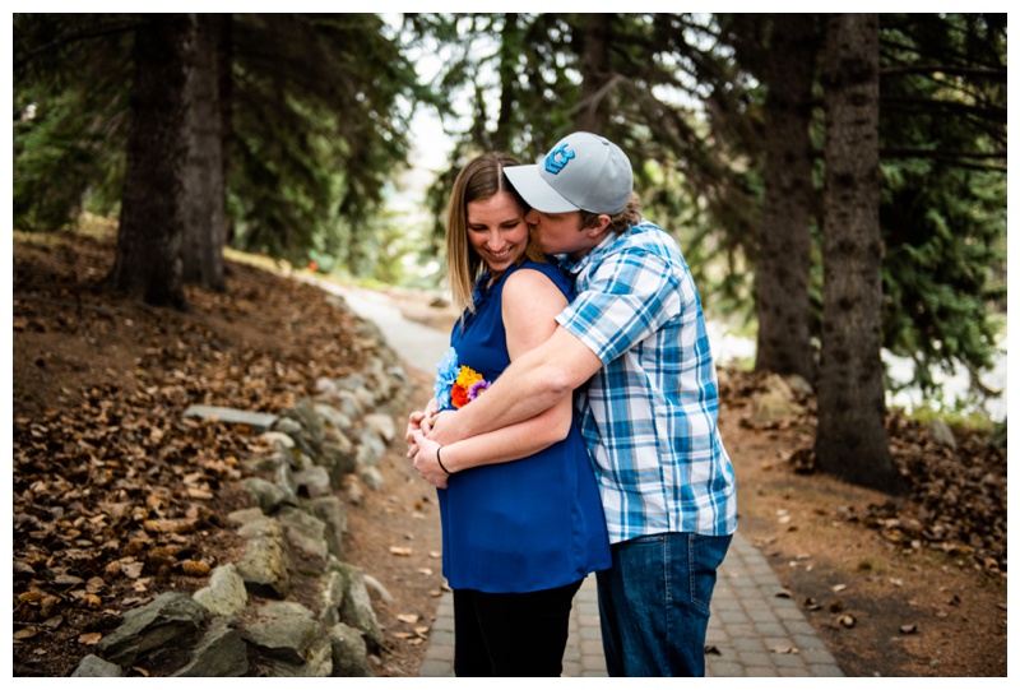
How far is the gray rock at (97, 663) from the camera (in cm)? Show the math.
Opposite edges: (70, 674), (123, 674)
True size ≈ 19.0 cm
Apparent size = 123 - 70 = 53 px
Focal length ≈ 870 px
Distance from the camera = focal length * true size / apparent size = 870 * 19.0 / 53 = 311.9 cm
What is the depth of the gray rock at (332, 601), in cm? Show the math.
Opposite edges: (335, 570), (326, 625)
True size ≈ 30.3 cm
Apparent size = sqrt((335 - 326)^2 + (625 - 570)^2) = 56 px
Distance from the camera = focal length * true size / apparent size = 870 * 30.3 / 56 = 470.7 cm
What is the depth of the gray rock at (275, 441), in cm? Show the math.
Opposite edges: (260, 438), (294, 442)
True size ≈ 25.4 cm
Apparent size = sqrt((294 - 260)^2 + (442 - 438)^2) = 34 px
Distance from the camera = focal length * true size / apparent size = 870 * 25.4 / 34 = 649.9 cm
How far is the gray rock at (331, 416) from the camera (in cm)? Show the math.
Opposite edges: (314, 405), (351, 427)
True size ≈ 40.4 cm
Apparent size = sqrt((351 - 314)^2 + (427 - 405)^2) = 43 px
Distance from the camera = focal length * true size / apparent size = 870 * 40.4 / 43 = 817.4 cm
